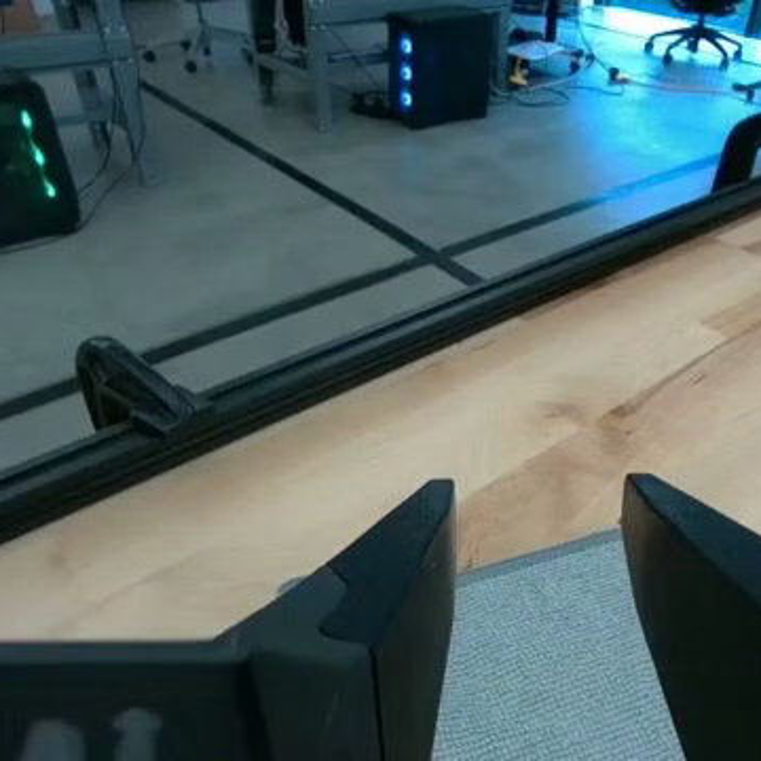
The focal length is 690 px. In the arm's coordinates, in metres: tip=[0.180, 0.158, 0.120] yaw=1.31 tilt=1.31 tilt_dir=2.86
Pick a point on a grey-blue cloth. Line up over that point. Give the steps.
Grey-blue cloth: pixel (554, 696)
Where the gripper would land: below the image
Error right in the image: about 0.025 m
Error up in the image: about 0.044 m
Image right, in the arm's axes = (cos(yaw), sin(yaw)) = (cos(1.31), sin(1.31)) = (0.258, 0.966)
Image up, in the arm's axes = (-sin(yaw), cos(yaw)) = (-0.966, 0.258)
Move = error right * image right + error up * image up = 0.025 * (0.258, 0.966) + 0.044 * (-0.966, 0.258) = (-0.036, 0.036) m
Goal = tip + move = (0.180, 0.158) + (-0.036, 0.036) = (0.144, 0.194) m
Distance to move = sqrt((-0.036)^2 + 0.036^2) = 0.051 m
Lined up before the move (within 0.02 m)? 0.051 >= 0.02, so no
